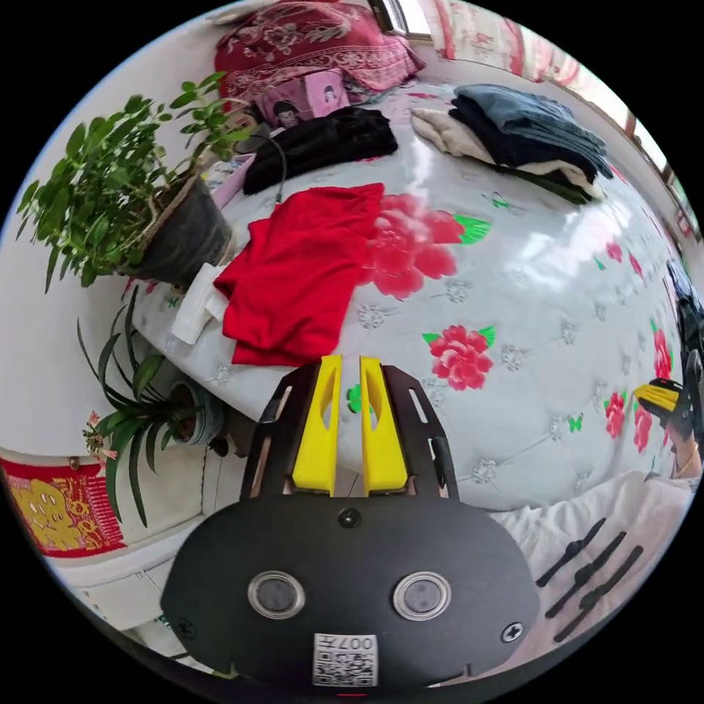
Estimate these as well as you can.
Tell me how far into the scene the spot at <534, 384> sits, measured from the camera.
A) 46 centimetres
B) 95 centimetres
C) 23 centimetres

C

Between the spot at <534, 384> and the spot at <470, 323>, what's the distance?
A) 13 centimetres
B) 24 centimetres
C) 7 centimetres
D) 42 centimetres

A

need distance the spot at <413, 328> to the spot at <393, 475>
A) 53 centimetres
B) 35 centimetres
C) 80 centimetres
D) 24 centimetres

D

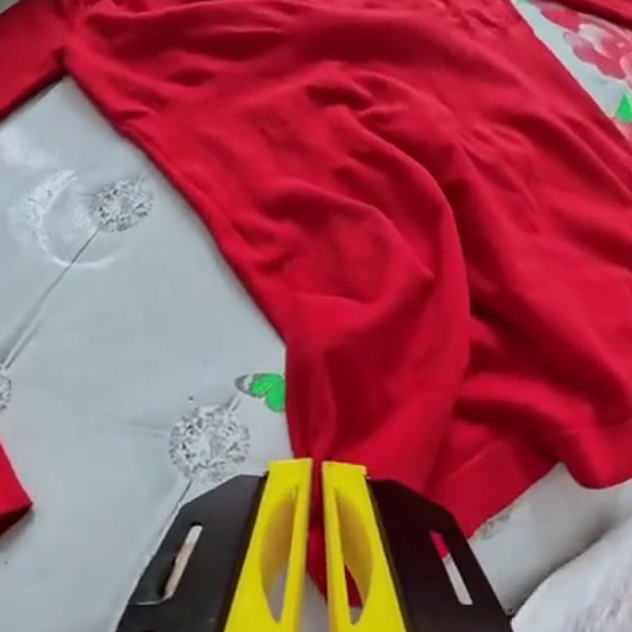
Tell me how far into the scene the spot at <108, 223> sits, measured from the camera.
A) 48 centimetres
B) 24 centimetres

B

Between the spot at <326, 214> and the spot at <611, 453>, what's the distance?
A) 19 centimetres
B) 5 centimetres
C) 10 centimetres

A

need distance the spot at <167, 77> to the spot at <108, 223>
A) 1 centimetre
B) 12 centimetres
C) 5 centimetres
D) 2 centimetres

B

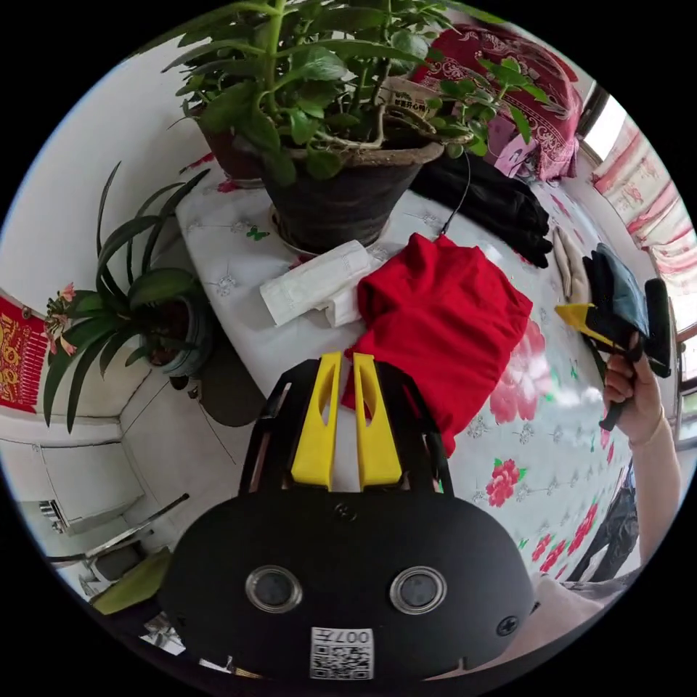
Tell me how far into the scene the spot at <252, 281> sits, measured from the camera.
A) 29 centimetres
B) 15 centimetres
C) 56 centimetres

A

Between the spot at <372, 526> and the spot at <252, 281>, what's the distance?
A) 19 centimetres
B) 33 centimetres
C) 11 centimetres

B

need distance the spot at <189, 240> to the spot at <386, 178>
A) 184 centimetres
B) 111 centimetres
C) 40 centimetres
D) 67 centimetres

C

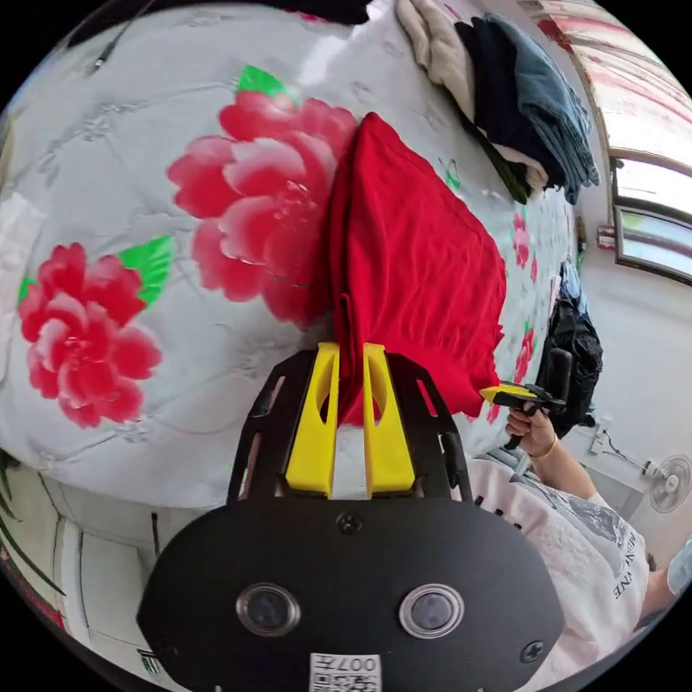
Tell me how far into the scene the spot at <463, 151> sits, measured from the camera.
A) 26 centimetres
B) 13 centimetres

A

Between the spot at <463, 151> and the spot at <497, 197>, what's the distance?
A) 23 centimetres
B) 15 centimetres

B

need distance the spot at <241, 339> to the spot at <485, 420>
A) 62 centimetres
B) 104 centimetres

A

